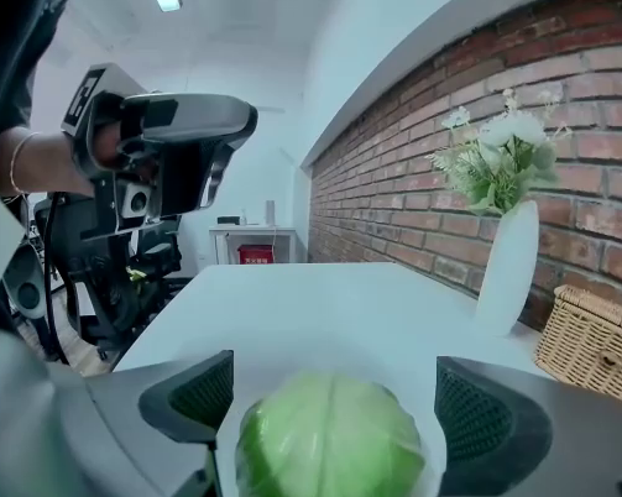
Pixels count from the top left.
lens-to-point [311, 144] distance: 144 cm
point [265, 380]–point [276, 241] distance: 186 cm
measured depth of point [217, 153]: 15 cm
point [338, 171] camera depth: 127 cm
distance to point [188, 252] minus distance to point [265, 380]: 194 cm
farther target (point [338, 130], point [276, 241]): point [276, 241]
